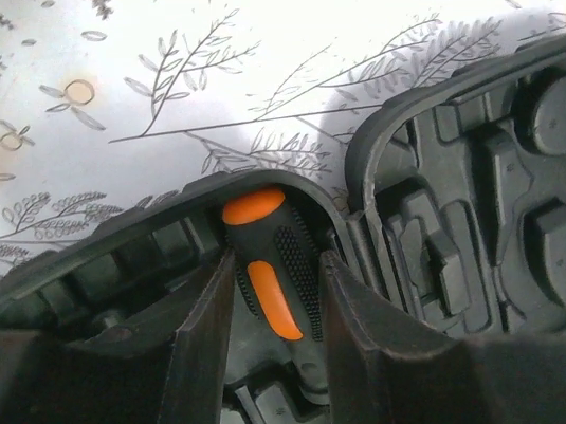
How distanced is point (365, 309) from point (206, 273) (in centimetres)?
4.8

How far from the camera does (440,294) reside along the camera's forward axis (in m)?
0.176

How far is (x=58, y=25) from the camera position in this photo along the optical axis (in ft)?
0.423

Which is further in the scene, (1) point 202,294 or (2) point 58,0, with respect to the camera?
(2) point 58,0

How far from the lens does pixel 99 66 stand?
0.136 m

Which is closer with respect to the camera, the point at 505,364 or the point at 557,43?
the point at 505,364

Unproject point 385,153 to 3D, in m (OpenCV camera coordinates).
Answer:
(0.041, -0.023, 0.162)

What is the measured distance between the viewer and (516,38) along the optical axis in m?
0.177

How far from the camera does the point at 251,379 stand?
0.537 ft

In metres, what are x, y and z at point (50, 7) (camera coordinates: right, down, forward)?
(-0.073, -0.064, 0.127)

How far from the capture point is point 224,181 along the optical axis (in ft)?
0.432

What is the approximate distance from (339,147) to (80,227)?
0.341 ft

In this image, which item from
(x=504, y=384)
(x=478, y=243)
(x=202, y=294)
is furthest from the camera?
(x=478, y=243)

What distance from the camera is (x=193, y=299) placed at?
0.097 meters

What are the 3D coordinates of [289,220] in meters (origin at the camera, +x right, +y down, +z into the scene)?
(0.002, 0.003, 0.140)

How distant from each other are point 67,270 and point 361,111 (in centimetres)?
12.1

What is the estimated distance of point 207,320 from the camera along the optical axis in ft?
0.305

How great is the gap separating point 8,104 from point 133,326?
9.6 cm

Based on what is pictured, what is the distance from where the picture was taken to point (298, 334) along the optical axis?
15.3cm

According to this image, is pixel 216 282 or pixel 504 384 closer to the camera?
pixel 504 384

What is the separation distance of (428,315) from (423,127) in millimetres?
81

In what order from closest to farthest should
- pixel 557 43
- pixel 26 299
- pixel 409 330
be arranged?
pixel 409 330, pixel 26 299, pixel 557 43

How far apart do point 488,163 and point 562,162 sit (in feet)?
0.143
